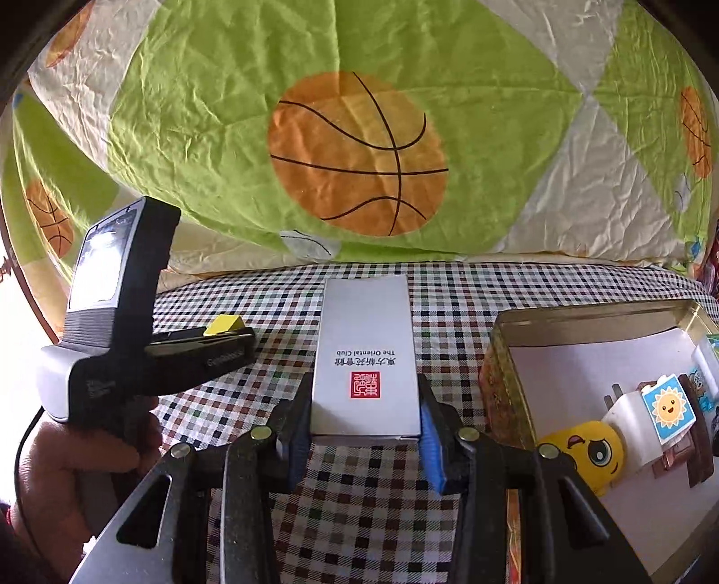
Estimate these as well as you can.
The camera is separated from point 433,181 by 22.1 cm.
The Euclidean distance from point 433,181 to point 293,236 measures 15.1 cm.
The distance from the camera to point 420,146 is 20.2 cm.
